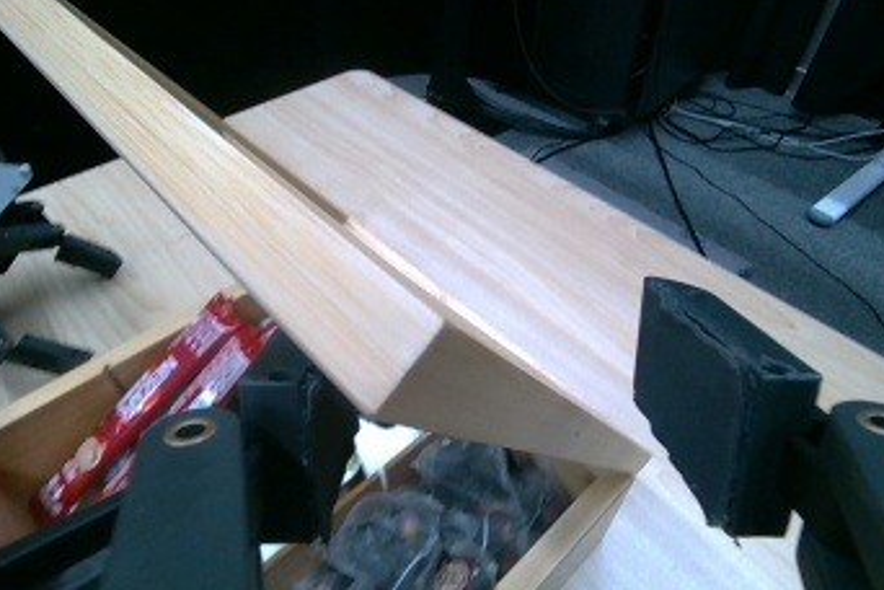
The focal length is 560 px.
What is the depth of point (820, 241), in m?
1.445
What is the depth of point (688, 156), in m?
1.714
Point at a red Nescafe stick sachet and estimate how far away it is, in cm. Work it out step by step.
Pixel: (197, 342)
Edges: (38, 519), (234, 303)
Apparent span = sqrt((234 - 38)^2 + (519 - 303)^2) = 292 px
Real span: about 14.6 cm
Depth = focal length * real span / apparent span = 560 * 14.6 / 292 = 28.0 cm
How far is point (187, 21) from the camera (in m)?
1.078
